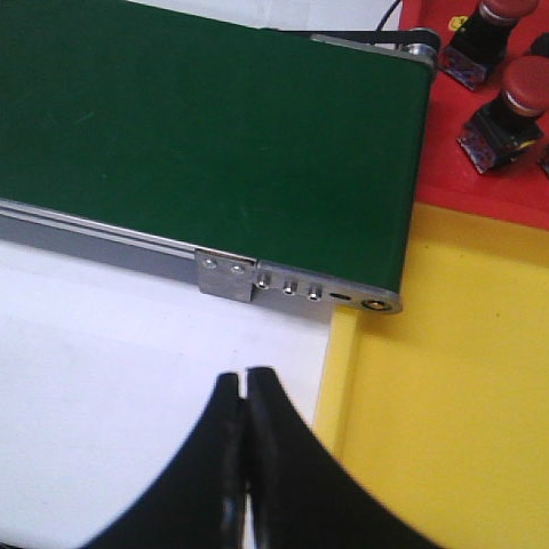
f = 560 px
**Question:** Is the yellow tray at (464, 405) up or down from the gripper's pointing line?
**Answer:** Down

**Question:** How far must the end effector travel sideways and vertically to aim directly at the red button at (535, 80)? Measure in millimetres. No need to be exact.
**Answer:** Right 165 mm, up 54 mm

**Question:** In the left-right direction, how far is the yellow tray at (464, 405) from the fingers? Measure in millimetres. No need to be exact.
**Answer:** Right 128 mm

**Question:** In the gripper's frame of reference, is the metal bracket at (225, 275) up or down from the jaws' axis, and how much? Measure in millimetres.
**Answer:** Down 46 mm

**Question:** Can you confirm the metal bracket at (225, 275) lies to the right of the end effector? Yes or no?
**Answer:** No

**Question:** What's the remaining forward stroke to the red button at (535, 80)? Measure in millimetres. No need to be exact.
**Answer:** 246 mm

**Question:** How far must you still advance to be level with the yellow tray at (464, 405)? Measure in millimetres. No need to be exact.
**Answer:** 187 mm

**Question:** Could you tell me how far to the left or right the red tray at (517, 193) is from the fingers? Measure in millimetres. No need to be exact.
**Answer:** Right 183 mm

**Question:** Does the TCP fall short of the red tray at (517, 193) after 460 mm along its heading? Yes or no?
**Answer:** No

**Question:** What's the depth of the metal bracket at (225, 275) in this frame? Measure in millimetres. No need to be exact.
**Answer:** 314 mm

